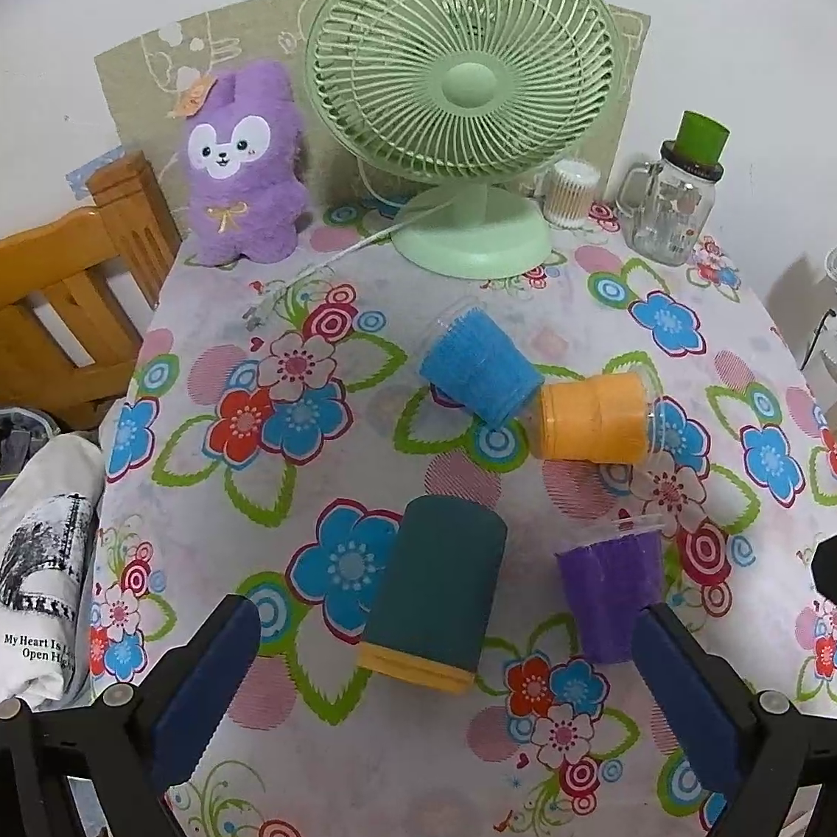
Could you check if the blue cup at (482,372) is to the left or right of the purple cup at (611,594) in this image? left
in terms of distance from the camera, is the purple plush farther or closer than the green desk fan? farther
Which is it in the photo: is the orange cup at (594,416) to the left or to the right of the green desk fan? right
If the purple plush were picked up and set down at the orange cup at (594,416), which way would it have moved across the image: left or right? right
Does the blue cup at (482,372) need to move down or up in the image so that it reaches the purple plush? up
